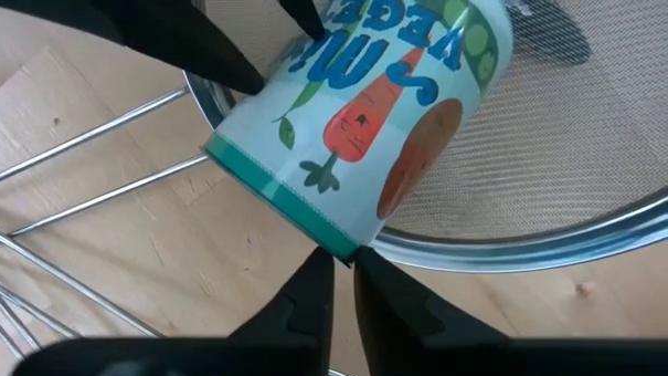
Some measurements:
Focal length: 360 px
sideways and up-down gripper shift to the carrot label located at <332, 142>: 0.5cm left, 3.7cm up.
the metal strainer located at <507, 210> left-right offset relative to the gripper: 7.5cm right.
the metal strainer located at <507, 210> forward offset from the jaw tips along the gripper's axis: 5.0cm.
